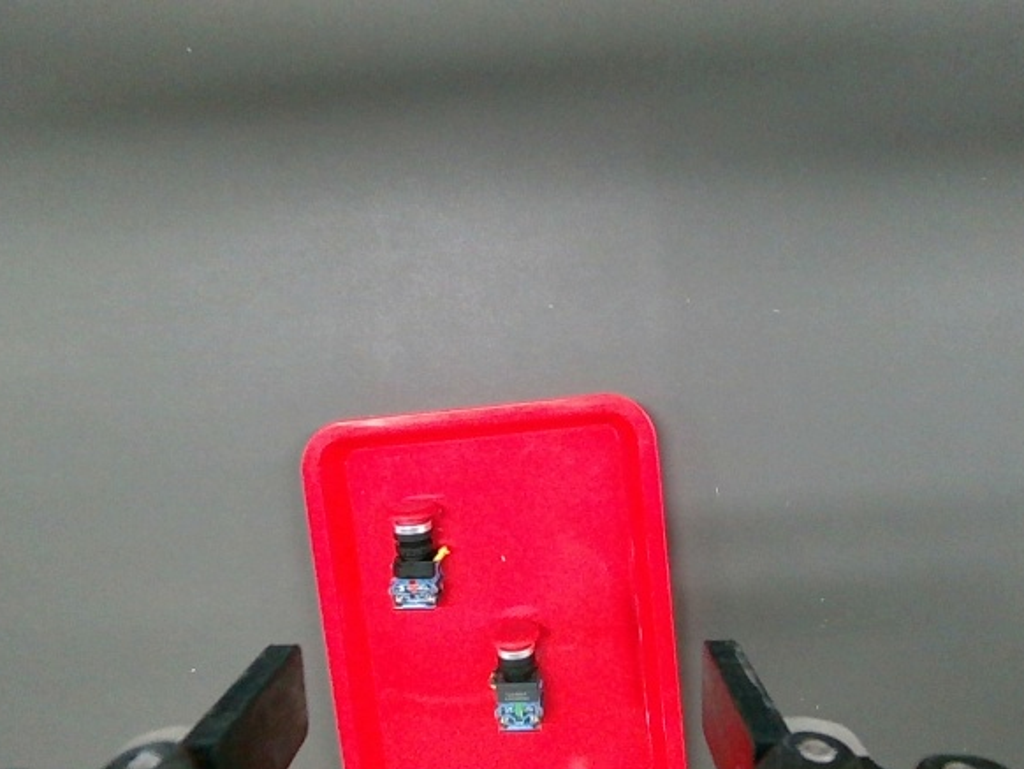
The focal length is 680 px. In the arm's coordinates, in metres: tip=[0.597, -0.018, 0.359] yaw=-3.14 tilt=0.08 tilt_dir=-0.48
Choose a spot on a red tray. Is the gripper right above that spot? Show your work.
Red tray: at (546, 488)
Where the gripper would land: (569, 486)
Gap right in the picture ≈ -0.018 m
Gap up in the picture ≈ -0.002 m
Picture right, in the arm's axes = (cos(yaw), sin(yaw)) = (cos(-3.14), sin(-3.14)) = (-1.000, -0.002)
Picture up, in the arm's axes = (-sin(yaw), cos(yaw)) = (0.002, -1.000)
Move = gap right · picture right + gap up · picture up = -0.018 · (-1.000, -0.002) + (-0.002) · (0.002, -1.000) = (0.018, 0.002) m
New position = tip + move = (0.597, -0.018) + (0.018, 0.002) = (0.615, -0.016) m
Distance to move = √(0.018² + 0.002²) = 0.018 m
Lined up (within 0.02 m)? 0.018 < 0.02, so yes
